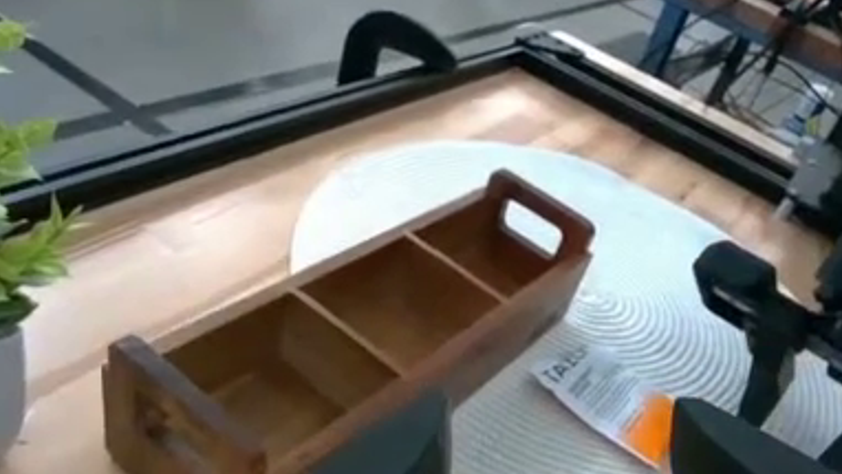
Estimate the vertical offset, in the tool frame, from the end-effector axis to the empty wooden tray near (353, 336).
0.058 m down.
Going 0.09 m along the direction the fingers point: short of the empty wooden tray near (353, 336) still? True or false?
True.
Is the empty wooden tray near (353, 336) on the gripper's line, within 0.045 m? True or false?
False.
